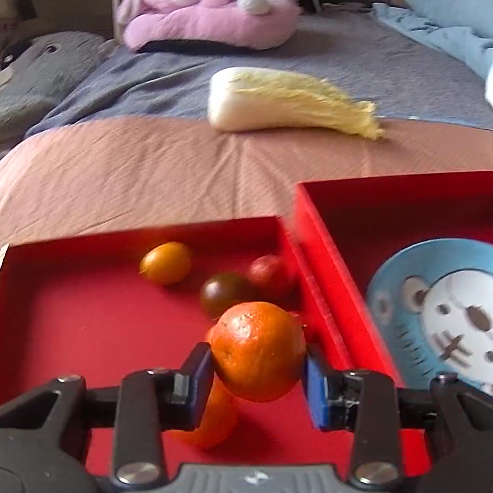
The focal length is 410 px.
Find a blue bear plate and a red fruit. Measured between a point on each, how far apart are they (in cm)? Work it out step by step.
Blue bear plate: pixel (467, 308), depth ≈ 30.4 cm
Red fruit: pixel (269, 277), depth ≈ 29.7 cm
Offset across the image ≈ 16.9 cm
Depth offset = 30.4 - 29.7 = 0.7 cm
Distance = sqrt(offset across the image^2 + depth offset^2) = sqrt(16.9^2 + 0.7^2) = 16.9 cm
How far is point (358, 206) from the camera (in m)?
0.35
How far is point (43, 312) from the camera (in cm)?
28.3
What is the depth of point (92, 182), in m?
0.40
